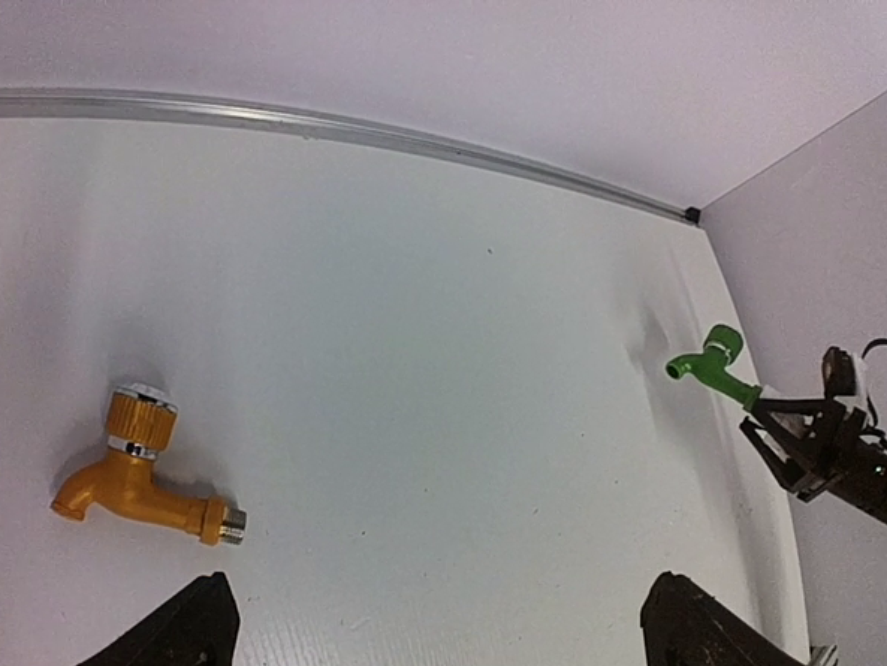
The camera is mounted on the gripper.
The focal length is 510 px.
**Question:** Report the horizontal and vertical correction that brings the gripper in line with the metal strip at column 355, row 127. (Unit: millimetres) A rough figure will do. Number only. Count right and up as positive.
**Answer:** -86, +85

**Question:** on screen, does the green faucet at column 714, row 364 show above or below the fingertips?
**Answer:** above

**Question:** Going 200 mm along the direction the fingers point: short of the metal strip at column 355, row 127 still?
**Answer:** yes

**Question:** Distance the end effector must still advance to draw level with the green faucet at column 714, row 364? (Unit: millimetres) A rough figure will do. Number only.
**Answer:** 343

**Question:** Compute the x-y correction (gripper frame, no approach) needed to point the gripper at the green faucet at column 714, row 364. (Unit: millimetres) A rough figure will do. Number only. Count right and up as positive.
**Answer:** +262, -121

